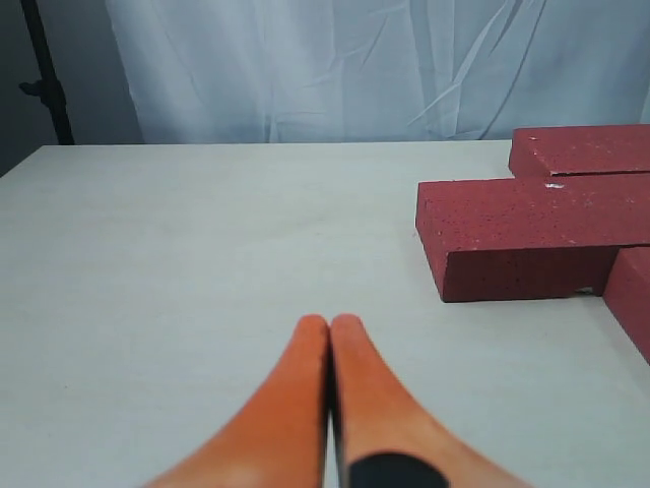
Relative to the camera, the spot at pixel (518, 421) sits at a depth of 0.308 m.
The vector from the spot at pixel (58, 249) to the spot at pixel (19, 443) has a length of 0.219 m.
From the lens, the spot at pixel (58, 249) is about 0.481 m away.
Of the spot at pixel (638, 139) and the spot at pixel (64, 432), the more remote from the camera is the spot at pixel (638, 139).
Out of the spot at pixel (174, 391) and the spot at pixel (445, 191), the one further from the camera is the spot at pixel (445, 191).
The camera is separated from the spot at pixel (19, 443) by 0.303 m.
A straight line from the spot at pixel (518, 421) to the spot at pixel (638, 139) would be 0.383 m long.
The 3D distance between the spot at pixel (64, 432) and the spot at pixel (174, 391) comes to 0.066 m.
